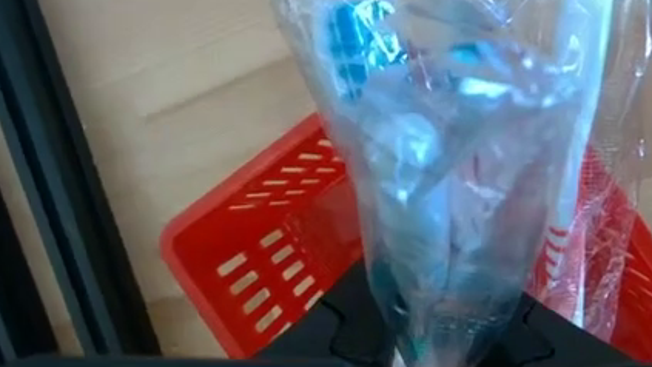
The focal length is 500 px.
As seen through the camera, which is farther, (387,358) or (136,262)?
(136,262)

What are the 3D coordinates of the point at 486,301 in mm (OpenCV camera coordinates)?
(24, 18, 73)

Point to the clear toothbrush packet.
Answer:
[438, 350]

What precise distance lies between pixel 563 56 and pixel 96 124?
0.19m

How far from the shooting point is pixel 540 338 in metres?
0.06

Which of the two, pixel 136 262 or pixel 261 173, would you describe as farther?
pixel 136 262

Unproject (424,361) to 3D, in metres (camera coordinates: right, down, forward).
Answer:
(0.015, 0.027, 0.074)

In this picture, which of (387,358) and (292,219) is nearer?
(387,358)

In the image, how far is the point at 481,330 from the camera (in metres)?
0.07

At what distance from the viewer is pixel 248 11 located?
18.8cm

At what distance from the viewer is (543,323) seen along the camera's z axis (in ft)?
0.22

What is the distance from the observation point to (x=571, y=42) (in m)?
0.09

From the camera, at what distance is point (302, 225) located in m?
0.19

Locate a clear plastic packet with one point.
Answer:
[458, 153]

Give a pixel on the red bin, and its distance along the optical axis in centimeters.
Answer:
(250, 261), 17.2 centimeters

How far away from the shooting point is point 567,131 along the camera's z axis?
0.312 feet

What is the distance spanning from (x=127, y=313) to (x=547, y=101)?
191 millimetres

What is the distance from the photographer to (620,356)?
2.28 inches

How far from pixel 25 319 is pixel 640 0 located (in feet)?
0.91

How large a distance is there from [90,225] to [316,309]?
16.9 cm
